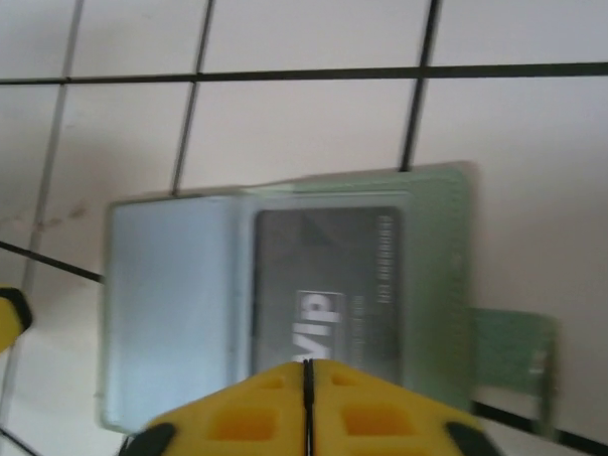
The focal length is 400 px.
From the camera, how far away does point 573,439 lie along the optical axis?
103mm

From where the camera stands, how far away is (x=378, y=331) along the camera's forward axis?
0.12 meters

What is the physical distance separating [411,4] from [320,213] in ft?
0.25

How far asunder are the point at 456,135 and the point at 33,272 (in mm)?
226

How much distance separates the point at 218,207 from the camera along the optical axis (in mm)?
160

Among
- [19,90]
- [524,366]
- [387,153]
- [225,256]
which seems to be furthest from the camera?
[19,90]

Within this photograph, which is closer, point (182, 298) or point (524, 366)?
point (524, 366)

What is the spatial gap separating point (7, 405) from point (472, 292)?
0.825ft

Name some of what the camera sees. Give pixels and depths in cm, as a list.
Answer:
- black card [326,292]: 13.3 cm

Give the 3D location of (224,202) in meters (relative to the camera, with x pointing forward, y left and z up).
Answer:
(0.159, 0.032, 0.010)

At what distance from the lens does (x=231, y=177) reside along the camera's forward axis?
163 millimetres

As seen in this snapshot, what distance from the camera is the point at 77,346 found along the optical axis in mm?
196

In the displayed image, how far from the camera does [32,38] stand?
0.24 m

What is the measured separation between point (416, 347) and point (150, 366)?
11.4cm

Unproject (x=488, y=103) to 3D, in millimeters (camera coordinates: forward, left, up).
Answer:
(121, -56, 38)

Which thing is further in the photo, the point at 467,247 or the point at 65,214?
the point at 65,214

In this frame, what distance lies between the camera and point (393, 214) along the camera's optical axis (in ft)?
0.42

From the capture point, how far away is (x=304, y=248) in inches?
5.46
